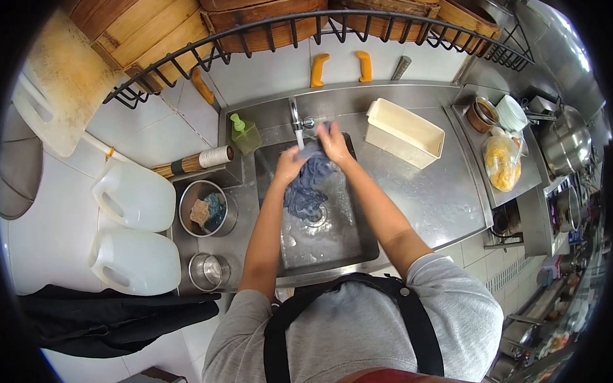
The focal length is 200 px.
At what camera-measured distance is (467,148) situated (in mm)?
653

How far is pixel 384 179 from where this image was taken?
2.138ft

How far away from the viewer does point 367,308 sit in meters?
0.235

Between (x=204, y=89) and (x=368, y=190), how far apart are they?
1.653 feet

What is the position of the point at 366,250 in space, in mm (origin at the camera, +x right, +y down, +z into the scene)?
(232, 229, 734)

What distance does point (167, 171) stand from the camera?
518 millimetres

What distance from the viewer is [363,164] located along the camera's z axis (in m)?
0.671

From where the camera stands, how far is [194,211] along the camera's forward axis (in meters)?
0.617

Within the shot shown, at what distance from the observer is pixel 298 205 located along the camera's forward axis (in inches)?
35.45

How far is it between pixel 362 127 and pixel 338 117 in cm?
10.2

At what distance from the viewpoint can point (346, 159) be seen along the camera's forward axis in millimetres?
462

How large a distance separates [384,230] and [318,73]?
482 mm

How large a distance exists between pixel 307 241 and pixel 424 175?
550mm

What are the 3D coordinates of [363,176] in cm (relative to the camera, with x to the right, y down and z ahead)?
(12.6, -3.2, 43.5)

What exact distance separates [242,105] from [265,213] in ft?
1.321

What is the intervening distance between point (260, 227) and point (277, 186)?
0.344ft

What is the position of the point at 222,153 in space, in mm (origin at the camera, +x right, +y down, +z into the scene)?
(-226, -100, 503)

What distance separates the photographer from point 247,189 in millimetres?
682
